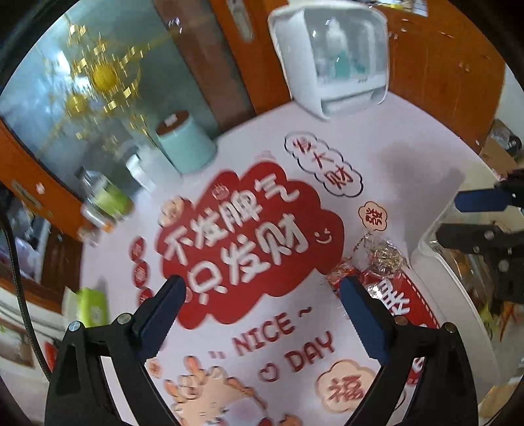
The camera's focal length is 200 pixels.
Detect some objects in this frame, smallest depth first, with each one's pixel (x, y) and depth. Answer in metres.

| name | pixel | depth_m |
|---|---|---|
| red snack packet | [345, 268] | 0.260 |
| white plastic bottle | [150, 167] | 0.394 |
| teal canister | [186, 145] | 0.398 |
| wooden cabinet | [257, 62] | 0.404 |

